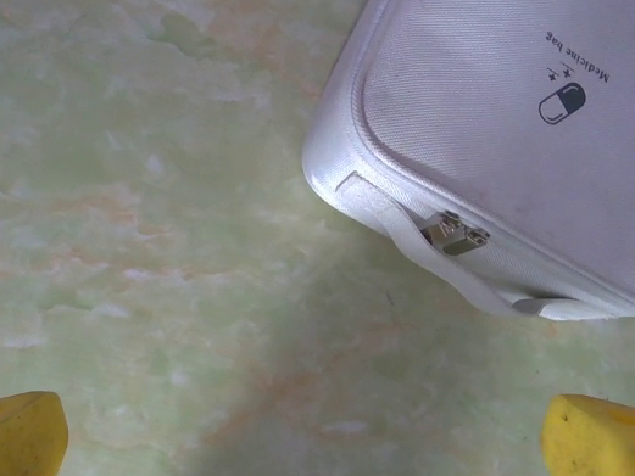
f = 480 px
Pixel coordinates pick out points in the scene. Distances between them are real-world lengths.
the spot at x=34, y=347–the spot at x=345, y=343 distance ... 184mm.
depth reading for the spot at x=447, y=431 ... 321mm.
more distant: the spot at x=15, y=173 or the spot at x=469, y=346 ... The spot at x=469, y=346.
the spot at x=345, y=343 depth value ... 313mm.
the spot at x=362, y=45 range from camera ... 258mm.
lens-to-spot at x=216, y=309 distance ... 293mm.
straight-line distance the spot at x=469, y=346 to the spot at x=15, y=173 ... 315mm.
